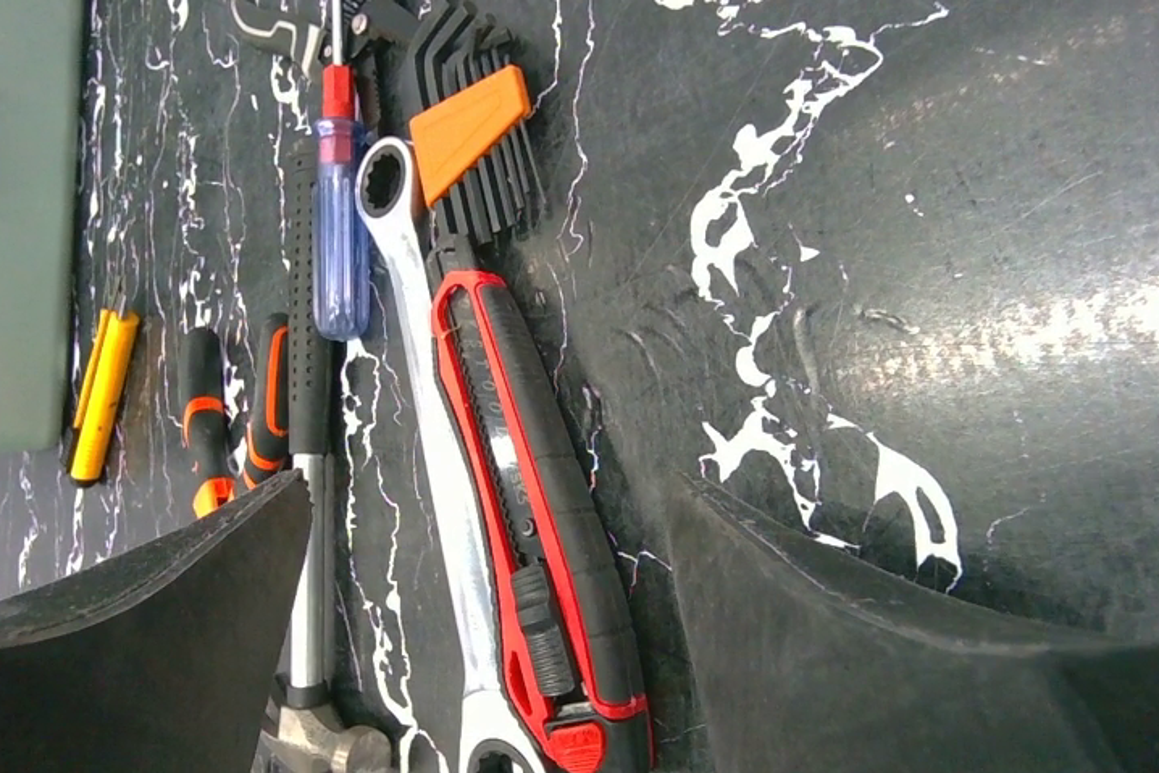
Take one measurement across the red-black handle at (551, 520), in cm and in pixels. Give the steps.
True size ≈ 3.1 cm
Opposite edges: (488, 534), (594, 511)
Apparent size = √((594 − 488)² + (534 − 511)²) = 108 px
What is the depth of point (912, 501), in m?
0.141
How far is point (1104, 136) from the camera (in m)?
0.124
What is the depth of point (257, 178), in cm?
33.1
